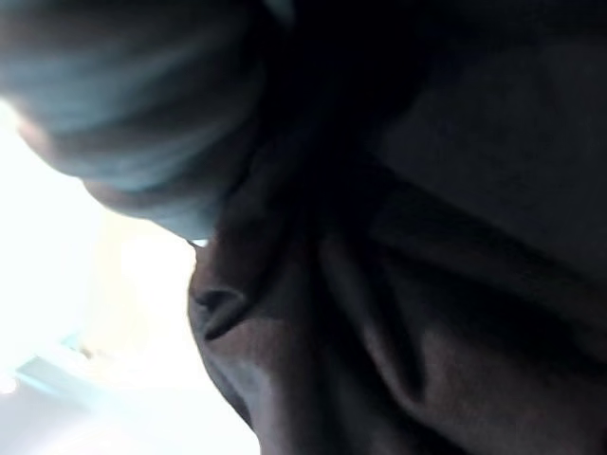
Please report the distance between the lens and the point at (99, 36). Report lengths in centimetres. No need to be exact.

7 centimetres

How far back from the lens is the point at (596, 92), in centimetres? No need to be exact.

7 centimetres

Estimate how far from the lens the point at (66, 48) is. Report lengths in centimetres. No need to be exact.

7 centimetres

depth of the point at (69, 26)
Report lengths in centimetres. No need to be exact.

7 centimetres

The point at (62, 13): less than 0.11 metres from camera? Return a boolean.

True

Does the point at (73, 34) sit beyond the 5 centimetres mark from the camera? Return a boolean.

True

